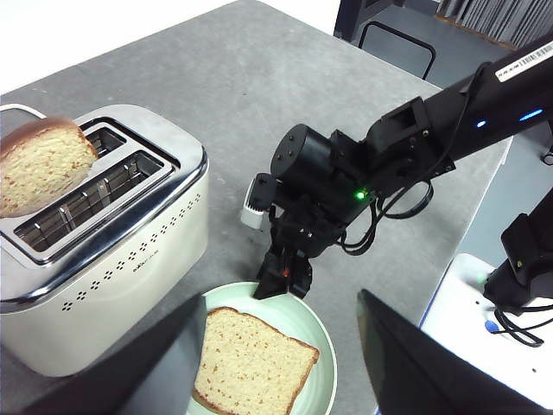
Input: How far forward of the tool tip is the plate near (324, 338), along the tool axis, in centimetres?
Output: It's 27.2 cm.
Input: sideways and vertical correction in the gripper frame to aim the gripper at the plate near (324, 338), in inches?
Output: Move 1.9 in right and 9.2 in down.
